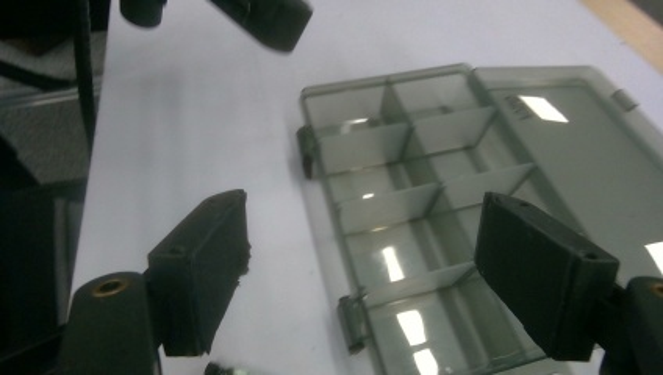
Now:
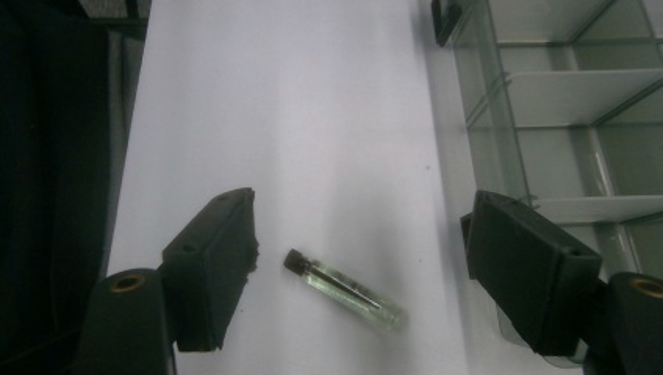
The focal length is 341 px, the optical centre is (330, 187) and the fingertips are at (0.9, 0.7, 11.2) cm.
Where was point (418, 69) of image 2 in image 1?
[295, 198]
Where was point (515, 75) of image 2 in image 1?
[343, 203]
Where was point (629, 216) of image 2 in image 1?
[455, 279]
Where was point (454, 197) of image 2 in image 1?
[332, 293]
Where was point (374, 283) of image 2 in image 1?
out of view
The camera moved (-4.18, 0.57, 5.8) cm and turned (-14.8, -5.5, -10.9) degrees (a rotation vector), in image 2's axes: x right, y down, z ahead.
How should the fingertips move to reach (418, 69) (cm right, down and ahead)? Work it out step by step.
Same point in image 1: (295, 198)
Lens distortion: small
Without the rotation = (295, 198) rotated by (14.8, 5.5, 10.9) degrees = (334, 105)
Parallax in x = 334 - 418 = -84 px
Pixels from centre = 334 - 330 = 4 px
Depth = (focal length · move right - pixels from centre · move ahead) / parallax = (341 · (-4.18) - 4 · 5.8) / (-84) = (-1425.38 - 23.2) / (-84) = -1448.58 / (-84) = 17.2 cm
Right of the camera = (x - centre x) · depth / focal length = (418 - 330) · 17.2 / 341 = 4.4 cm
Down from the camera = (y - centre y) · depth / focal length = (69 - 187) · 17.2 / 341 = -6.0 cm
From the fingertips = (right, down, depth) - fingertips = (4.4, -6.0, 17.2) - (0.9, 0.7, 11.2) = (3.5, -6.7, 6.0) cm
Between the fingers? no
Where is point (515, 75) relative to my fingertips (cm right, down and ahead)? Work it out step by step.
Same point in image 1: (343, 203)
Lens distortion: small
Without the rotation = (343, 203) rotated by (14.8, 5.5, 10.9) degrees = (382, 120)
Parallax in x = 382 - 515 = -133 px
Pixels from centre = 382 - 330 = 52 px
Depth = (focal length · move right - pixels from centre · move ahead) / parallax = (341 · (-4.18) - 52 · 5.8) / (-133) = (-1425.38 - 301.6) / (-133) = -1726.98 / (-133) = 13.0 cm
Right of the camera = (x - centre x) · depth / focal length = (515 - 330) · 13.0 / 341 = 7.1 cm
Down from the camera = (y - centre y) · depth / focal length = (75 - 187) · 13.0 / 341 = -4.3 cm
From the fingertips = (right, down, depth) - fingertips = (7.1, -4.3, 13.0) - (0.9, 0.7, 11.2) = (6.2, -5.0, 1.8) cm
Between the fingers? no
